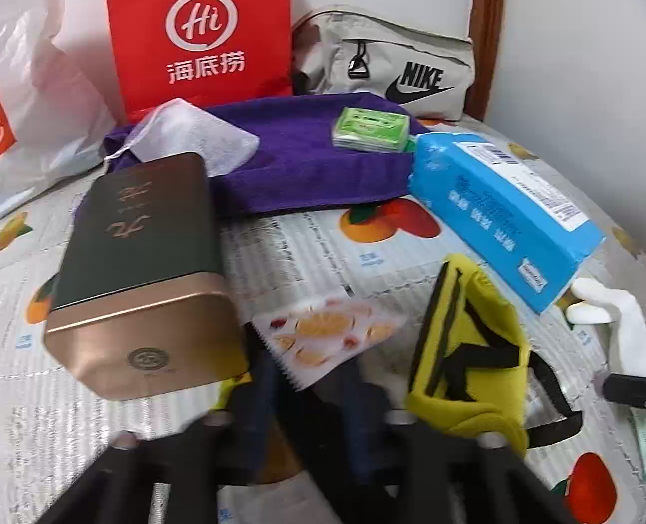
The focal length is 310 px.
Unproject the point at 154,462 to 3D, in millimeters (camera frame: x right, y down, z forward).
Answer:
(-44, 53, 59)

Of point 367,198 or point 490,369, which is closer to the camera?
point 490,369

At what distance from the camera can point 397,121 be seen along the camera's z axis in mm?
300

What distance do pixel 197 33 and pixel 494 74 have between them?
2.170 ft

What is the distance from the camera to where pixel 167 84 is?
0.984ft

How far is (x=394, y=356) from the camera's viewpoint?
14.9 centimetres

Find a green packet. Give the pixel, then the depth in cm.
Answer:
(372, 127), 29.3 cm

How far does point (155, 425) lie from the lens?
11.0cm

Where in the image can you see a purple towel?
(302, 155)

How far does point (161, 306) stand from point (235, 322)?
0.094 feet

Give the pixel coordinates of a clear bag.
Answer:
(192,140)

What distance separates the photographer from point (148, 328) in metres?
0.093

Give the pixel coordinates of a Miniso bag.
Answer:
[7,100]

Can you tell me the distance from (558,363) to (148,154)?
349 mm

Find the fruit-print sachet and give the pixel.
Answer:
(326, 334)

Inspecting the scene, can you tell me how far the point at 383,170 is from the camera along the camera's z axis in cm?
23.2

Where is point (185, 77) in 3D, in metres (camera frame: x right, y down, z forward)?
(-0.166, -0.234, 0.304)

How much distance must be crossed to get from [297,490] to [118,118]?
45.3 centimetres

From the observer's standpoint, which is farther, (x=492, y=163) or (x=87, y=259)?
(x=492, y=163)

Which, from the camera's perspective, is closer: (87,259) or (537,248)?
(87,259)

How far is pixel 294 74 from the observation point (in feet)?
1.301

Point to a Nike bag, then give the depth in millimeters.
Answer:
(391, 66), 381 millimeters

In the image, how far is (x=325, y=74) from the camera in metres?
0.392
